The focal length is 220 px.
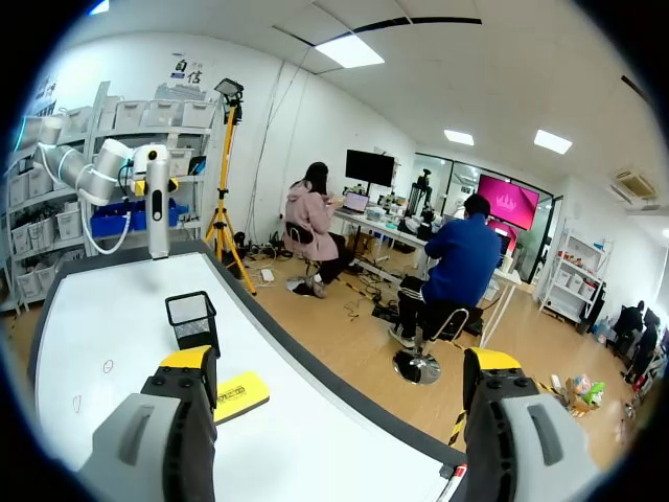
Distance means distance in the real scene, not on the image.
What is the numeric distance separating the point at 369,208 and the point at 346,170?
0.78m

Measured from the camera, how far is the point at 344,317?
1851 millimetres

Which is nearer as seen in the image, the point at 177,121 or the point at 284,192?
the point at 177,121

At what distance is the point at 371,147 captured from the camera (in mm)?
3957

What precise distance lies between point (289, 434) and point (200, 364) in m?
0.24

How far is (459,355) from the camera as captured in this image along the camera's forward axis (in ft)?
5.01

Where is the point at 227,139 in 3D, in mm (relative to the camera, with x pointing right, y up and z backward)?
(-925, 956, -1456)

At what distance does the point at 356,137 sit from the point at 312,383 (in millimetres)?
4049

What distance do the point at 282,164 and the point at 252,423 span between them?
9.817ft

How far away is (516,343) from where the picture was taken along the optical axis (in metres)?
1.73

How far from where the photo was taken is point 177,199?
1778 millimetres

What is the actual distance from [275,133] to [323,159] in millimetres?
961

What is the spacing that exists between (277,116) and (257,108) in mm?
317

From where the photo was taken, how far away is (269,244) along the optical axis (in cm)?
298.7

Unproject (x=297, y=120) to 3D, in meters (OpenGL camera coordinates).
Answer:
(-0.595, 1.886, -2.621)

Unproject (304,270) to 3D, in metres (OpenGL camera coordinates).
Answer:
(-0.413, -0.166, -2.551)

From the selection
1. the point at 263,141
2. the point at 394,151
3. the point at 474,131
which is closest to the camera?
the point at 263,141

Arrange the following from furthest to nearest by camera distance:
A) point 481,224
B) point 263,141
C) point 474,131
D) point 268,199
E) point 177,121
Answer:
1. point 474,131
2. point 268,199
3. point 263,141
4. point 177,121
5. point 481,224

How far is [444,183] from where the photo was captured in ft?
16.60

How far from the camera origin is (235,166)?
2271mm

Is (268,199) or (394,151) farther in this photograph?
(394,151)

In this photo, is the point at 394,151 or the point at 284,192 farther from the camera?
the point at 394,151

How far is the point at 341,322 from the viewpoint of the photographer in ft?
5.79
